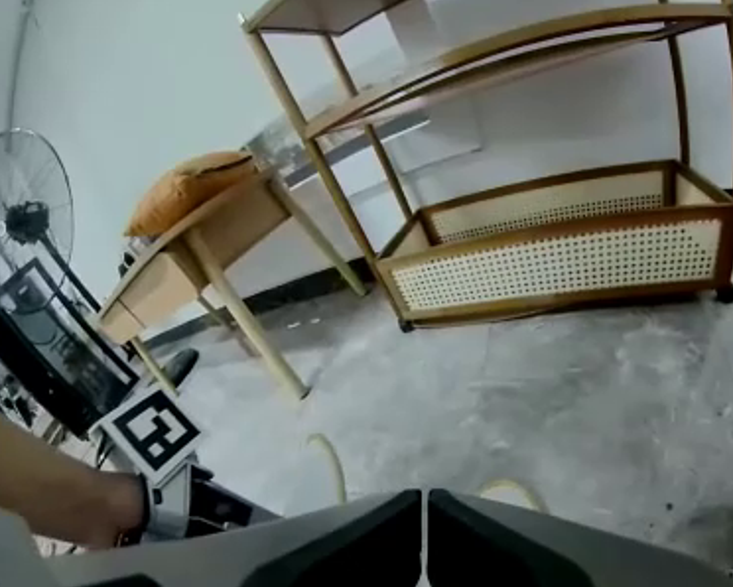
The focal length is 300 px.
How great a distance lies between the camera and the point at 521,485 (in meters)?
0.288

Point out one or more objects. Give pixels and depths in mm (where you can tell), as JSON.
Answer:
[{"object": "table", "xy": [247, 223], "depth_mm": 734}, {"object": "wooden shelf rack", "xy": [568, 150], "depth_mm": 564}, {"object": "fan", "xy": [12, 217]}]

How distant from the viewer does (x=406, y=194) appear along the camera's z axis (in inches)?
32.13

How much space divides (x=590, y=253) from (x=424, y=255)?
0.931 ft

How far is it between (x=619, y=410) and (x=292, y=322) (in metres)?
1.045

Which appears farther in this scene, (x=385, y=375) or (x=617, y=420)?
(x=385, y=375)

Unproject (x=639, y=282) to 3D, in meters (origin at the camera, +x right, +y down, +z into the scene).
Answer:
(0.437, -0.038, 0.366)

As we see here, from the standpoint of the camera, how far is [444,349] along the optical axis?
58.3 cm

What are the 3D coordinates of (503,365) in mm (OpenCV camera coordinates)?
(237, 121, 469)

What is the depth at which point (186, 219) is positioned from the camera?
527 mm

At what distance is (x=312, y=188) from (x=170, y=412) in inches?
31.49

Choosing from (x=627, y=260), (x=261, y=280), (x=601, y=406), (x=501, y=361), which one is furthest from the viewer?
(x=261, y=280)

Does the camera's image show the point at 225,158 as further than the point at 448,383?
Yes

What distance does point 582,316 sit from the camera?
0.461m

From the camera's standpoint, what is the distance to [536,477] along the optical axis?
28.6 cm

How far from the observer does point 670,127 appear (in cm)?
41.0

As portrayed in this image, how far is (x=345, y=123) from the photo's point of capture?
48.0 cm

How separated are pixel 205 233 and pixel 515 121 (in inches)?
27.84
